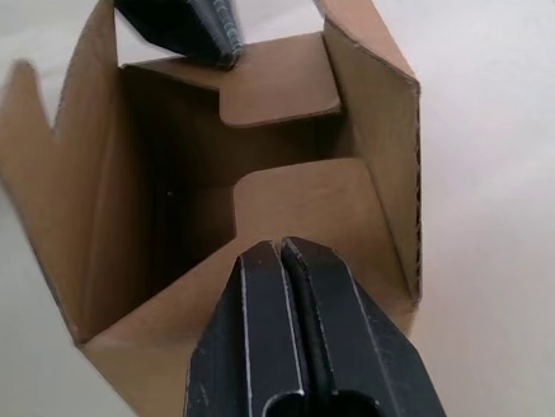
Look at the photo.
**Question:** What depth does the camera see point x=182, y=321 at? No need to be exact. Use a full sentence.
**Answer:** In this image, the depth of point x=182, y=321 is roughly 9 cm.

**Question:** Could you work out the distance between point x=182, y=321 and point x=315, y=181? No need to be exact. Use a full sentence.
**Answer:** The real-world distance between point x=182, y=321 and point x=315, y=181 is approximately 5 cm.

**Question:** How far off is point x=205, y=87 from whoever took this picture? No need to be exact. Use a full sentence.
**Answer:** Seen from the camera, point x=205, y=87 lies at a depth of 15 cm.

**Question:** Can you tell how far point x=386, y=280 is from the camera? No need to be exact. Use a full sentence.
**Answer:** Along the camera's viewing axis, point x=386, y=280 is 10 cm out.

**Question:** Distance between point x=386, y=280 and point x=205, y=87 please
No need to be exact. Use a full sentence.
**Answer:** distance from point x=386, y=280 to point x=205, y=87 is roughly 8 cm

